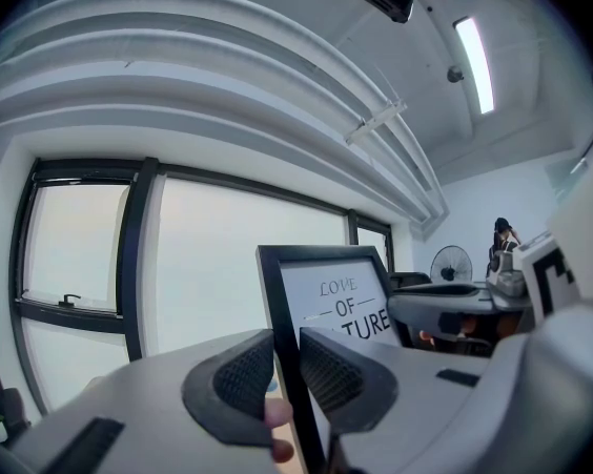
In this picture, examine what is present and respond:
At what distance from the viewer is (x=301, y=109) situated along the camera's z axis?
2.319 feet

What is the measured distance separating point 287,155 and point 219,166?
15.91 inches

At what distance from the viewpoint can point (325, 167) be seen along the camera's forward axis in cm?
104.0

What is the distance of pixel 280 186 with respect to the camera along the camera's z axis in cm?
111.2

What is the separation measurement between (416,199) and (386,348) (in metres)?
2.27

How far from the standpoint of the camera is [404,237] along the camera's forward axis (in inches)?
71.89

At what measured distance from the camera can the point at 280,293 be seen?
112 millimetres

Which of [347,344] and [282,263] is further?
[282,263]

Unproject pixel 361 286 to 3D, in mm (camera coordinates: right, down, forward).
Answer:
(63, 47, 144)

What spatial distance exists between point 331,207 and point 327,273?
135.6 centimetres

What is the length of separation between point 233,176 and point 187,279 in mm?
686

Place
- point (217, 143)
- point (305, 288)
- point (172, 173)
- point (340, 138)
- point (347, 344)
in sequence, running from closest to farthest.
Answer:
1. point (347, 344)
2. point (305, 288)
3. point (217, 143)
4. point (172, 173)
5. point (340, 138)

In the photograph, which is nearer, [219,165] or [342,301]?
[342,301]

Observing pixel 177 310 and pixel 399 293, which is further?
pixel 177 310

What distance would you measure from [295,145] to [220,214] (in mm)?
641

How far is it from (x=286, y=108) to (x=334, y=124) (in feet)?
0.93

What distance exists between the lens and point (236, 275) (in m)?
0.88

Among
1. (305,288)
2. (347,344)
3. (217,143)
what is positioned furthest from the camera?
(217,143)

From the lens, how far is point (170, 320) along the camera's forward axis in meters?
0.62

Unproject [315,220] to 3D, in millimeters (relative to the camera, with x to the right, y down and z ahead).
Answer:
(167, -145, 1349)

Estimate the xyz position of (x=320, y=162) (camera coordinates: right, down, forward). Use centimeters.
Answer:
(16.3, -50.4, 101.8)

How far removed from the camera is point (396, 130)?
80.1cm

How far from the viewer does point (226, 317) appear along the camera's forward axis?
794mm
